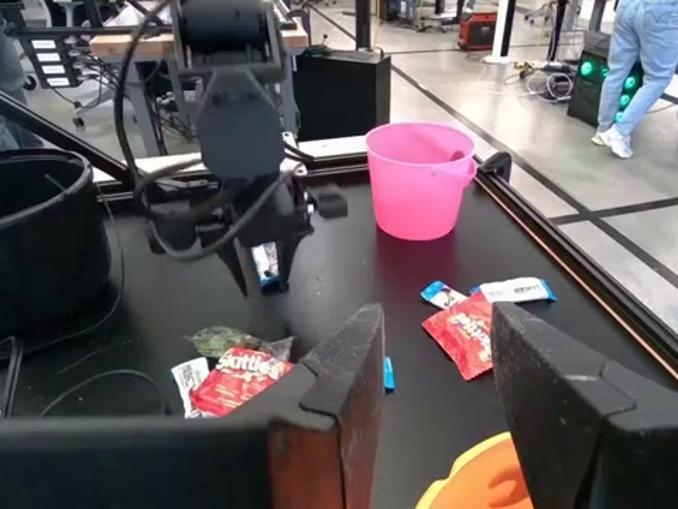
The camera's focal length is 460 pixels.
Counting objects from the left edge of the photo, would the red candy packet @ (246, 372) be counted before the pink cup?
Yes.
If this picture were rotated 180 degrees, would the red candy packet @ (246, 372) end up to the left or right of the pink cup?
Right.
